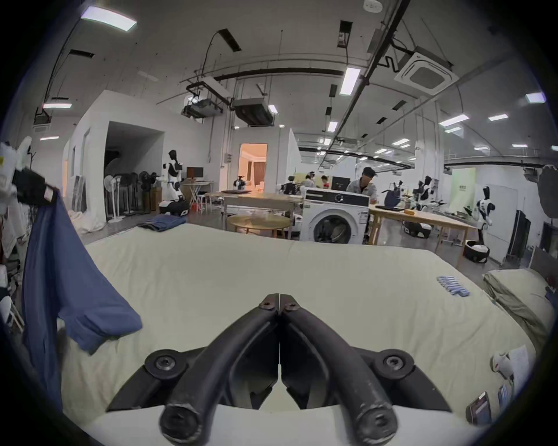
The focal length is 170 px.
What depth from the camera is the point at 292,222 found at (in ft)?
5.84

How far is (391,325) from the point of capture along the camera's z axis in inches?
12.56

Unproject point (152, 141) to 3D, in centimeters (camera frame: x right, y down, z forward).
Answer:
(-388.0, -250.1, 369.8)

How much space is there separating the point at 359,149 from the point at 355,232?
825.4 cm

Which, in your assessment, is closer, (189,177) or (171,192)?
(171,192)

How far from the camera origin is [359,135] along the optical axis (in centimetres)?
776.6

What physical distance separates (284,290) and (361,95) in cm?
815.7

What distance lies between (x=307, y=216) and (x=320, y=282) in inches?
36.54

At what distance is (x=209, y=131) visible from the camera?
17.666 ft

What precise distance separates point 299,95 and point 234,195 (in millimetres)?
7439

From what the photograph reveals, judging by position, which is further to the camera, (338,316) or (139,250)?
(139,250)

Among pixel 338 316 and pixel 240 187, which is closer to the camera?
pixel 338 316

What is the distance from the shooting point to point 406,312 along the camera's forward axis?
0.35 metres

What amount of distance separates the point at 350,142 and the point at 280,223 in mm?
8009

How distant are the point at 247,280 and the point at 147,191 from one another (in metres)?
4.61

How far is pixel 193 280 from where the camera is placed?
47.3 centimetres

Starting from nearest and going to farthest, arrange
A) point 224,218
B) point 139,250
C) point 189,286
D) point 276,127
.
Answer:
point 189,286 < point 139,250 < point 224,218 < point 276,127

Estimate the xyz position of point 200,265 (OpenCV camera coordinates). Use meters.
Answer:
(-0.294, 0.160, 0.567)

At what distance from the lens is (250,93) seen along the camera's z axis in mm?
5835

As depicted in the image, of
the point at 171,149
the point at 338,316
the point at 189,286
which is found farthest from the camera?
the point at 171,149

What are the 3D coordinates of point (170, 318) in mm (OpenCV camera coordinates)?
(-265, 234, 303)

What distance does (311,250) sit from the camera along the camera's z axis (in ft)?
2.64

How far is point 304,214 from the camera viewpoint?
4.666 feet
